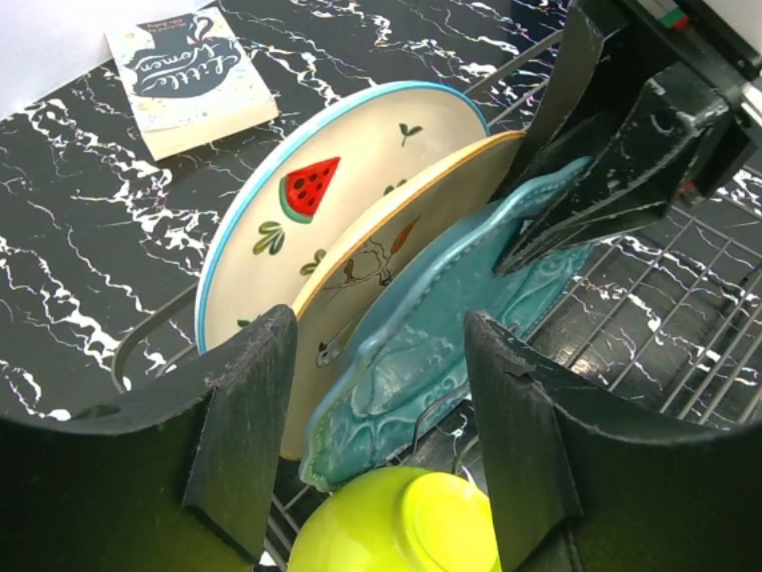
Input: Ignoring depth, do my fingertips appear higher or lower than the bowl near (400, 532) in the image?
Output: Higher
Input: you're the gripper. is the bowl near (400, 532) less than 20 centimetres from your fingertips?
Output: Yes
